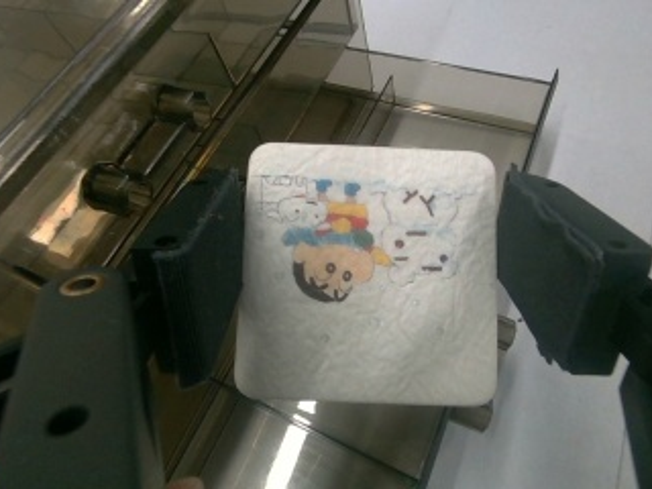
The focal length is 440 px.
- How far apart, point to point, are the square white coaster at pixel (369, 276) and pixel (522, 402)? Roughly is fine.
- 8cm
- Which lies at the greater depth: the square white coaster at pixel (369, 276) or pixel (646, 237)?
- pixel (646, 237)
- Of pixel (522, 402) and pixel (467, 229), which is a longer way from the camera?
- pixel (522, 402)
- Pixel (180, 125) further away than pixel (618, 182)? Write 1 for yes and 0 for no.
- 0
